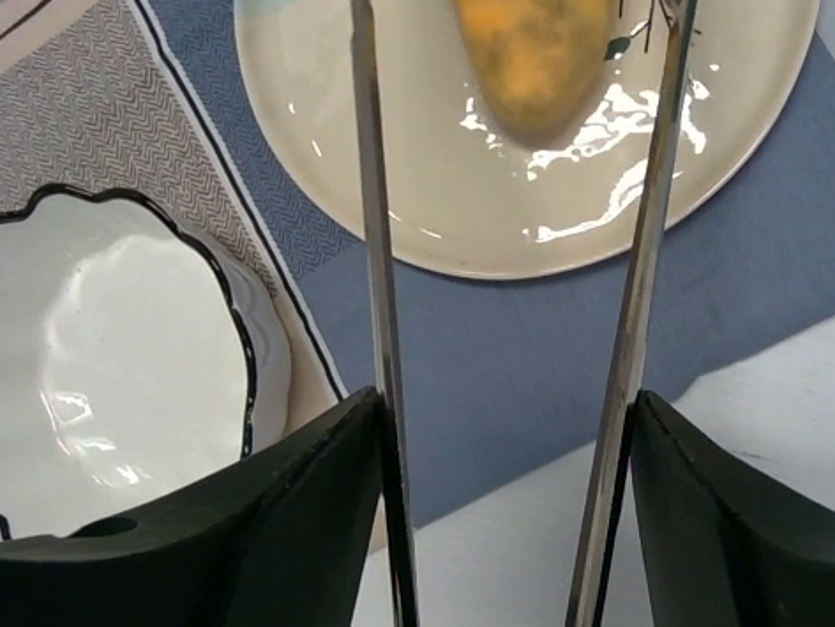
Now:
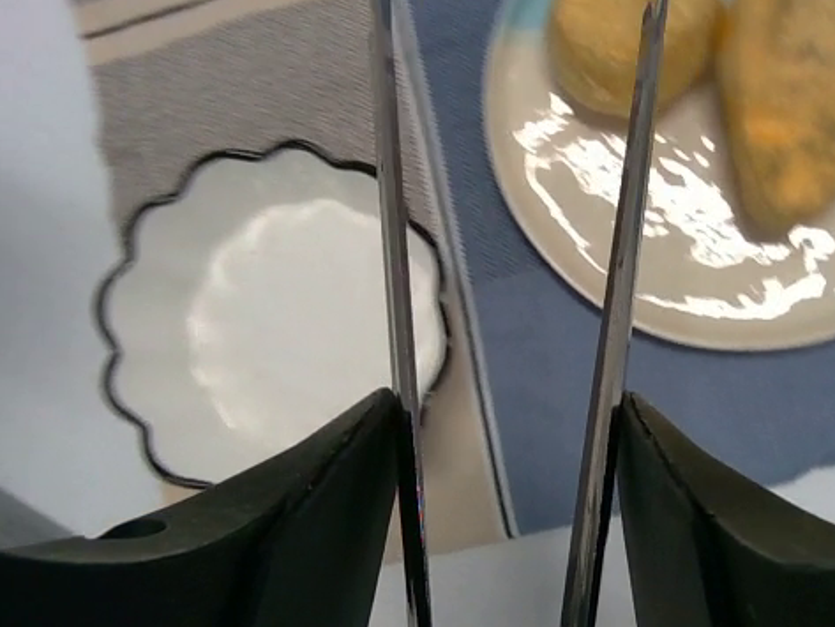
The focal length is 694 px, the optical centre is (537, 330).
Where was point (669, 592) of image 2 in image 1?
on the gripper
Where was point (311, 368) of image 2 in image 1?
[166, 411]
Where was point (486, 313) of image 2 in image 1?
[317, 305]
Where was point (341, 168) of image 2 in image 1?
[100, 201]
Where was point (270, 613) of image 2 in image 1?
on the gripper
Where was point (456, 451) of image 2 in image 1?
hidden
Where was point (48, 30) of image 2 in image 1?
out of view
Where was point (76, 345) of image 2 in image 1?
out of view
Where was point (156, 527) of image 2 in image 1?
on the gripper
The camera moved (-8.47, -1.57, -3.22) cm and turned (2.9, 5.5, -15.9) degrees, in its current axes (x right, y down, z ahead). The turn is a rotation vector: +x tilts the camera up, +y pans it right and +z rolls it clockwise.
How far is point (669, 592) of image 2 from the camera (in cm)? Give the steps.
Match in image 1: it moves with the camera, so can't triangulate
Depth ~ 9.0 cm
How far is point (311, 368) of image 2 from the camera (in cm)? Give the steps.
Match in image 1: (166, 411)
Lens distortion: small
Corrected for the turn = (166, 411) rotated by (-2.9, -5.5, 15.9) degrees = (61, 331)
Shift in x = 61 - 311 = -250 px
Pixels from centre = 61 - 537 = -476 px
Depth = (focal length * move right - pixels from centre * move ahead) / shift = (694 * (-8.47) - (-476) * (-3.22)) / (-250) = (-5878.18 - 1532.72) / (-250) = -7410.9 / (-250) = 29.6 cm
